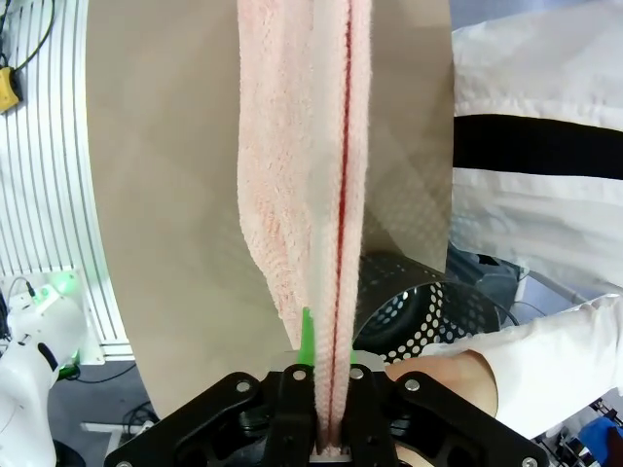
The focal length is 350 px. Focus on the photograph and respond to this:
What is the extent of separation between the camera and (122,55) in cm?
41.5

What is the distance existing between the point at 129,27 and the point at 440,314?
2.299ft

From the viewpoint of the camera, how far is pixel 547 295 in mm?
1844

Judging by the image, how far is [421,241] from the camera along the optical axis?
609mm

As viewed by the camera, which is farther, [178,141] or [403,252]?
[403,252]

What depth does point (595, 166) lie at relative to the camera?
0.319 m

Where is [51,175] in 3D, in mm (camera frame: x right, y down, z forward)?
(-526, -129, 557)

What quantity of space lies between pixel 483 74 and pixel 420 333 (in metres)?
0.466

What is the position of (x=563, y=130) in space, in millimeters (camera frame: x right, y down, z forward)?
(317, -139, 352)

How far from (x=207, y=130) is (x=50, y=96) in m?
0.387

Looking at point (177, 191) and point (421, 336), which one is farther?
point (421, 336)

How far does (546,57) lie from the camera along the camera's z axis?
0.360 m

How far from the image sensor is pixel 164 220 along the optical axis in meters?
0.506

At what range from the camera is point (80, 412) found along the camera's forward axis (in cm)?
161.4

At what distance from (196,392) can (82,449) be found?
2.063 meters

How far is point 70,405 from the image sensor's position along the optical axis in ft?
5.217

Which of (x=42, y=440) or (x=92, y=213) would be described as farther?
(x=92, y=213)

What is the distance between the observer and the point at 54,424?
63.15 inches

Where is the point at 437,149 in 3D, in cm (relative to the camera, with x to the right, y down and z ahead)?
(21.2, -15.4, 56.1)

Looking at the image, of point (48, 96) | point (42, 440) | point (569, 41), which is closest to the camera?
point (569, 41)

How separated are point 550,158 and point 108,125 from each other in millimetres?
626

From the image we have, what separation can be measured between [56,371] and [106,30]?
59.1 centimetres

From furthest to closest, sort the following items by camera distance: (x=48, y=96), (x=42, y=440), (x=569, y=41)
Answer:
(x=48, y=96), (x=42, y=440), (x=569, y=41)
